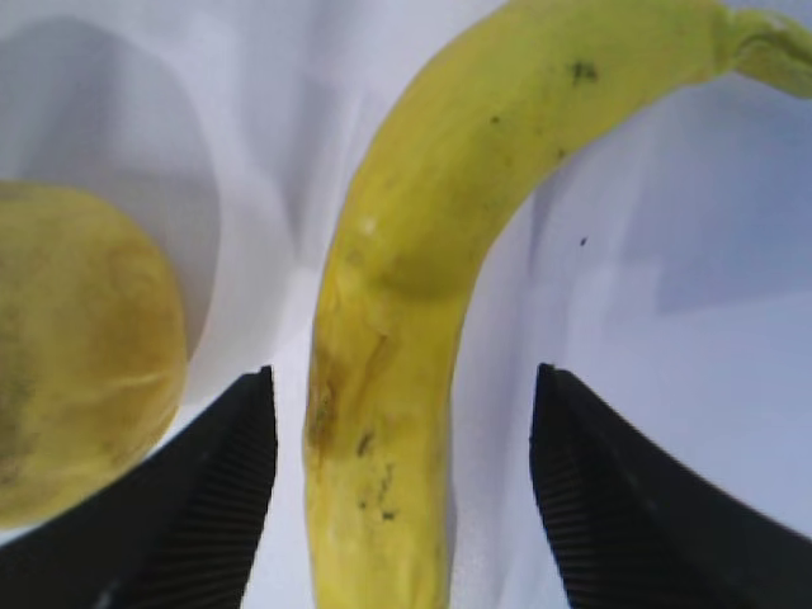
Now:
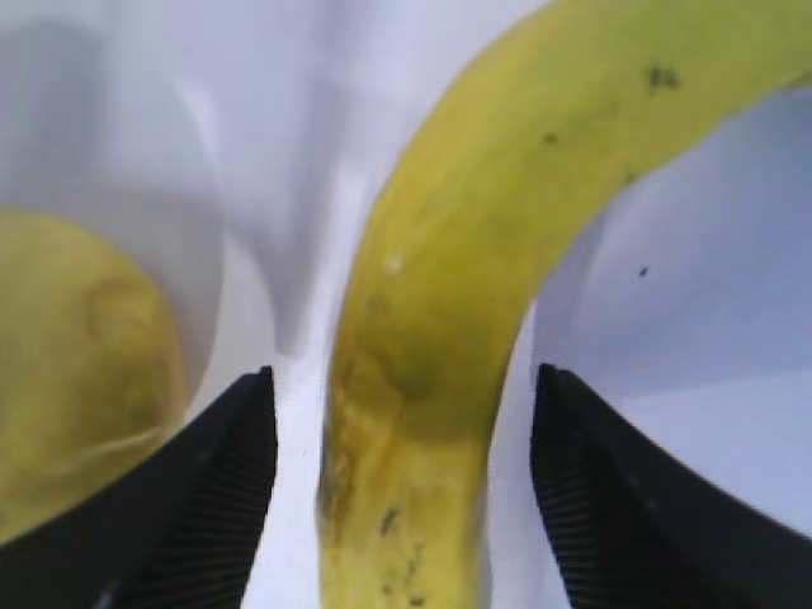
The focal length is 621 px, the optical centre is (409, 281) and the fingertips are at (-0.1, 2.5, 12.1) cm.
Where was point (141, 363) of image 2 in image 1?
[152, 313]
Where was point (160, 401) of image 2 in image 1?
[167, 346]
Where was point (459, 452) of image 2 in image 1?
[425, 384]
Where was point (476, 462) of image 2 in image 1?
[439, 394]
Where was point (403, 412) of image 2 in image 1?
[377, 349]
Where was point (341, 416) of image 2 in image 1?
[325, 354]
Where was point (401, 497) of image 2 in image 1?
[375, 423]
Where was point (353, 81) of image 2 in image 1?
[333, 76]
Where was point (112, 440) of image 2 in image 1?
[129, 377]
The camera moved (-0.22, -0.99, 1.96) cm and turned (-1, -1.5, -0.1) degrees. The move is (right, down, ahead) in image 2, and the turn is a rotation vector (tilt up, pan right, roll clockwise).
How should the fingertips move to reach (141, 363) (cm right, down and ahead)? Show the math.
In image 1: (152, 313)
Lens distortion: small
Without the rotation = (152, 313) rotated by (1, 1.5, 0.1) degrees = (171, 301)
Shift in y = 301 − 363 = -62 px
Pixels from centre = 301 − 281 = 20 px
Depth = (focal length × move down − pixels from centre × move ahead) / shift = (621 × (-0.99) − 20 × 1.96) / (-62) = (-614.79 − 39.2) / (-62) = -653.99 / (-62) = 10.5 cm
Right of the camera = (x − centre x) × depth / focal length = (141 − 409) × 10.5 / 621 = -4.5 cm
Down from the camera = (y − centre y) × depth / focal length = (363 − 281) × 10.5 / 621 = 1.4 cm
From the fingertips = (right, down, depth) − fingertips = (-4.5, 1.4, 10.5) − (-0.1, 2.5, 12.1) = (-4.4, -1.1, -1.6) cm
Between the fingers? maybe
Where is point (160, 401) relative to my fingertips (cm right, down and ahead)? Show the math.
In image 1: (167, 346)
Lens distortion: small
Without the rotation = (167, 346) rotated by (1, 1.5, 0.1) degrees = (186, 334)
Shift in y = 334 − 401 = -67 px
Pixels from centre = 334 − 281 = 53 px
Depth = (focal length × move down − pixels from centre × move ahead) / shift = (621 × (-0.99) − 53 × 1.96) / (-67) = (-614.79 − 103.88) / (-67) = -718.67 / (-67) = 10.7 cm
Right of the camera = (x − centre x) × depth / focal length = (160 − 409) × 10.7 / 621 = -4.3 cm
Down from the camera = (y − centre y) × depth / focal length = (401 − 281) × 10.7 / 621 = 2.1 cm
From the fingertips = (right, down, depth) − fingertips = (-4.3, 2.1, 10.7) − (-0.1, 2.5, 12.1) = (-4.2, -0.4, -1.4) cm
Between the fingers? maybe
